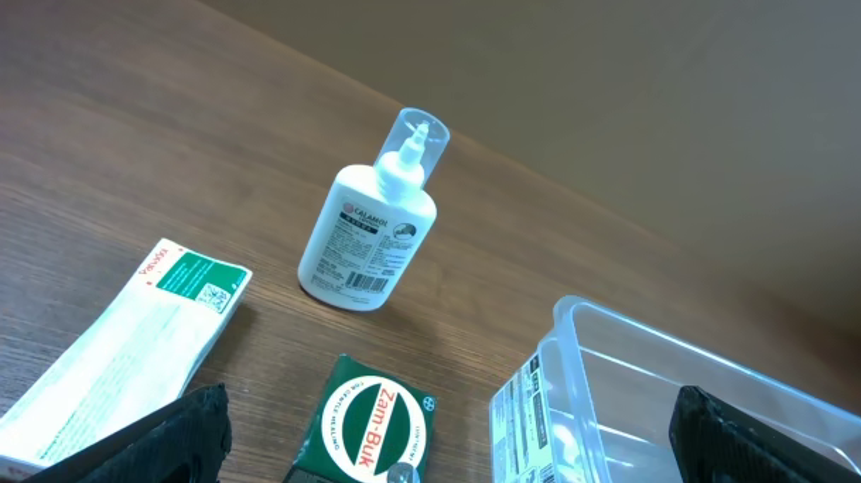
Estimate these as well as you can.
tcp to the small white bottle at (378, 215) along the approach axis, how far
17.0 centimetres.
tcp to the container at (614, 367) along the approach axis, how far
15.7 centimetres.
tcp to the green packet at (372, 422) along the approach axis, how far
9.9 centimetres.
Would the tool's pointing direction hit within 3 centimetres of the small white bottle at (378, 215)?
No.
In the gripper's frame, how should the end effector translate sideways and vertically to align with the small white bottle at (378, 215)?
Left 4.3 centimetres, down 2.6 centimetres.
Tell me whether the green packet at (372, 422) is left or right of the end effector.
Left.
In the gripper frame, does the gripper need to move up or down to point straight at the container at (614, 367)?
Down.
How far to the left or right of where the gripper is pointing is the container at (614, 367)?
Right 10.2 centimetres.
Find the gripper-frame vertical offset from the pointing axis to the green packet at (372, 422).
Down 11.1 centimetres.
